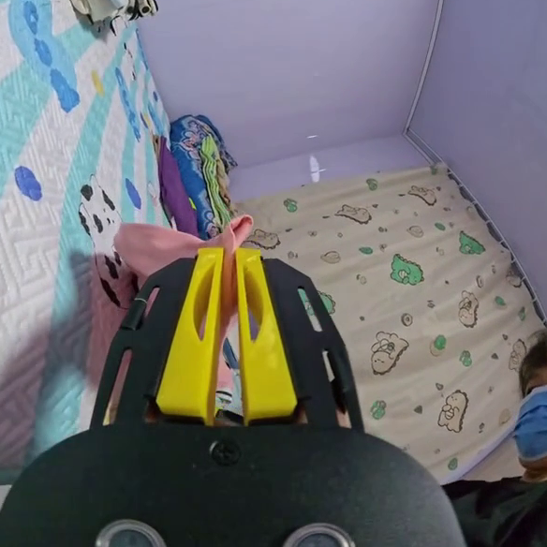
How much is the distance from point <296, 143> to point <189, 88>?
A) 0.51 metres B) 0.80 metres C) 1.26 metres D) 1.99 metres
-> C
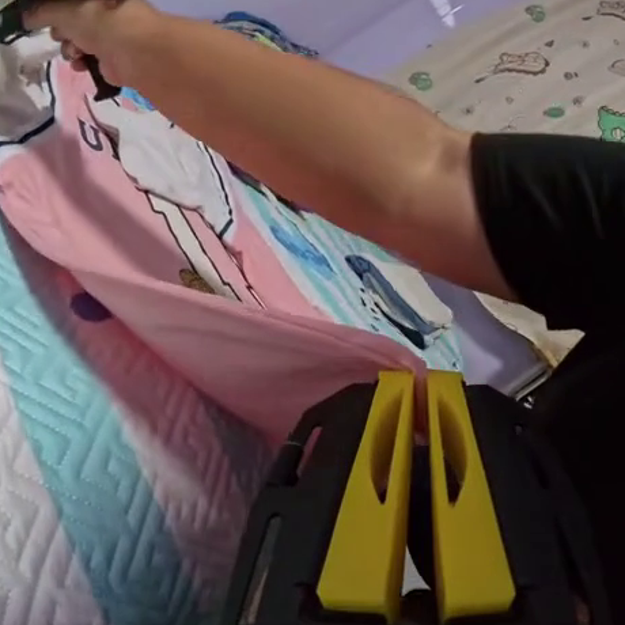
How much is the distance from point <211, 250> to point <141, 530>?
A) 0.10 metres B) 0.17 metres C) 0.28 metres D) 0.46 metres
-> D
